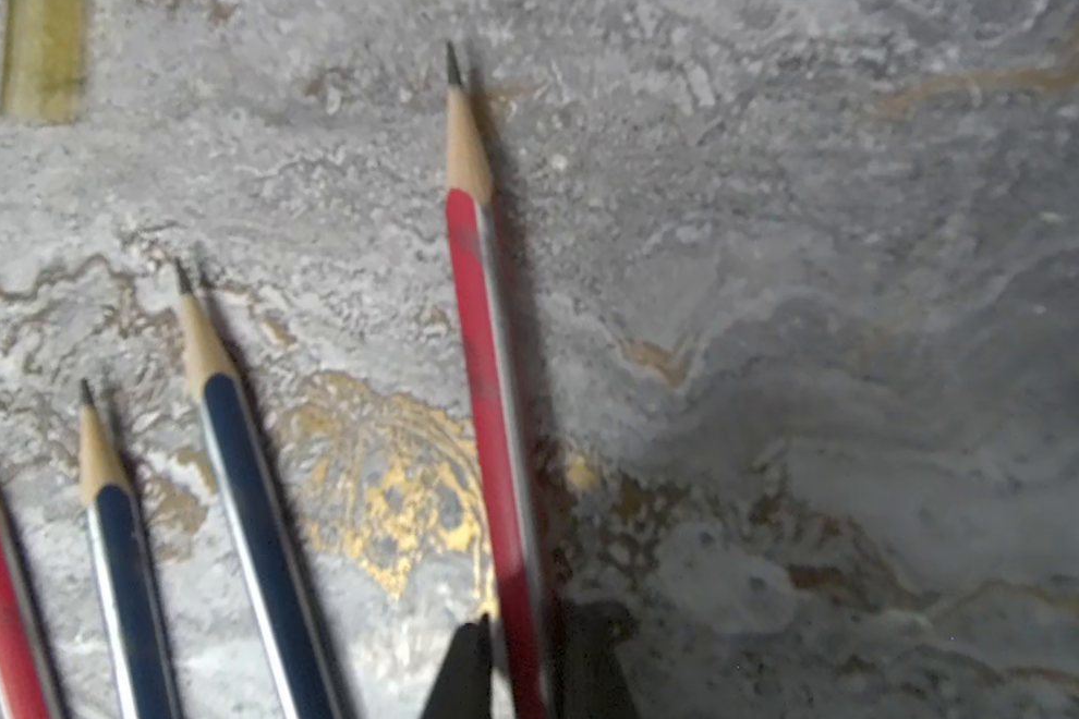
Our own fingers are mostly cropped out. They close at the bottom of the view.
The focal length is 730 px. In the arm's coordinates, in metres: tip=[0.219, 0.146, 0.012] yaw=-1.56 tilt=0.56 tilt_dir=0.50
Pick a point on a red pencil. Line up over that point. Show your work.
Red pencil: at (499, 426)
Where the gripper would land: (545, 669)
Error right in the picture: about -0.007 m
Error up in the picture: about 0.029 m
Picture right, in the arm's axes = (cos(yaw), sin(yaw)) = (cos(-1.56), sin(-1.56)) = (0.011, -1.000)
Picture up, in the arm's axes = (-sin(yaw), cos(yaw)) = (1.000, 0.011)
Move = error right * picture right + error up * picture up = -0.007 * (0.011, -1.000) + 0.029 * (1.000, 0.011) = (0.029, 0.007) m
Goal = tip + move = (0.219, 0.146) + (0.029, 0.007) = (0.248, 0.153) m
Length of the move = sqrt(0.029^2 + 0.007^2) = 0.030 m
Lined up already (within 0.02 m)? 0.030 >= 0.02, so no
